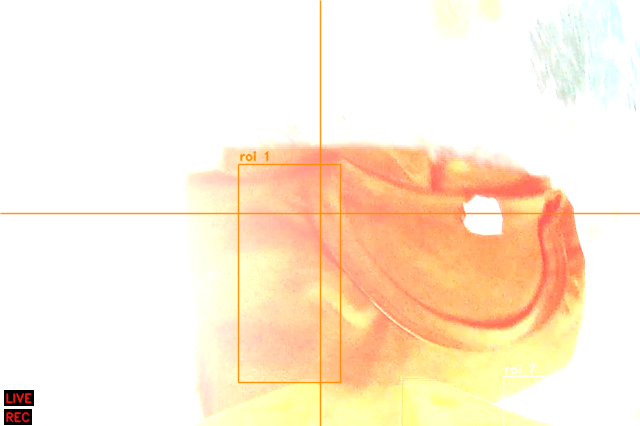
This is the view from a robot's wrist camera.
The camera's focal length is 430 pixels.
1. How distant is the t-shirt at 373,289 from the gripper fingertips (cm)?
approx. 9.5 cm
